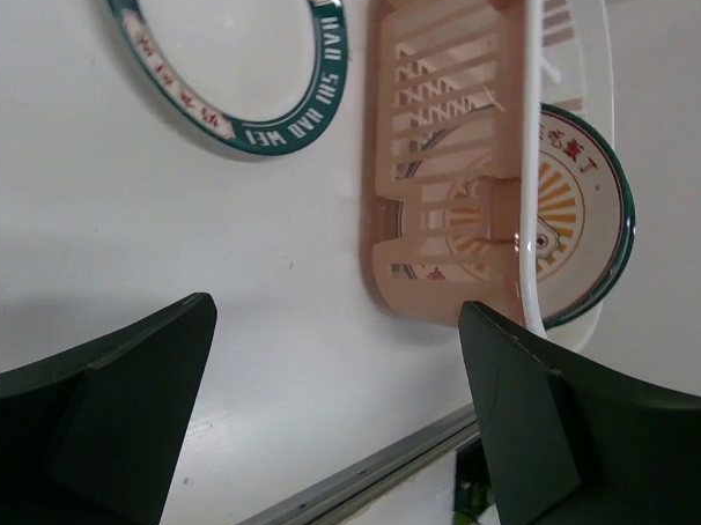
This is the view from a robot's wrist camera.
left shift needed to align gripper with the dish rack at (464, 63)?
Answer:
no
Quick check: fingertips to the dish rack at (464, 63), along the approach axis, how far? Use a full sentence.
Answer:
Projected onto the approach axis, the distance from the fingertips to the dish rack at (464, 63) comes to 26.1 cm.
